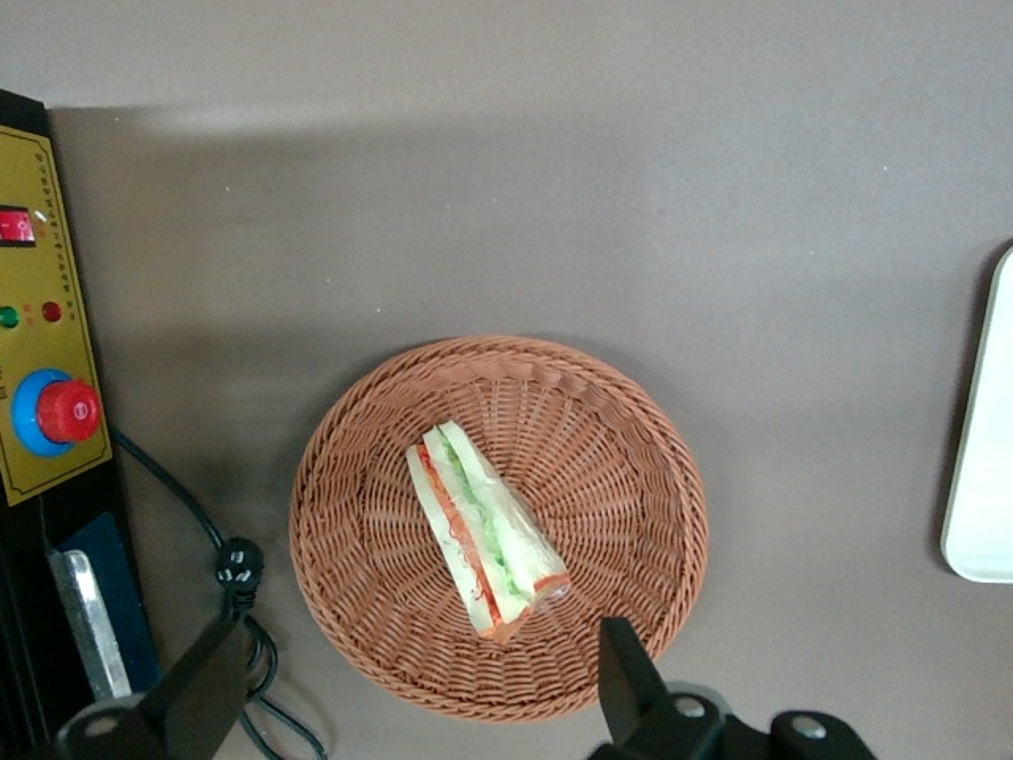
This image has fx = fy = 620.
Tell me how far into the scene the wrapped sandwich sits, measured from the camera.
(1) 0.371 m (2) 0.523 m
1
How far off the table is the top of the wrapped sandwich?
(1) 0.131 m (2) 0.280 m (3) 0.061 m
1
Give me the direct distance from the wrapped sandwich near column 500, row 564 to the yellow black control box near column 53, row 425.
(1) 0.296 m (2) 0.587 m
1
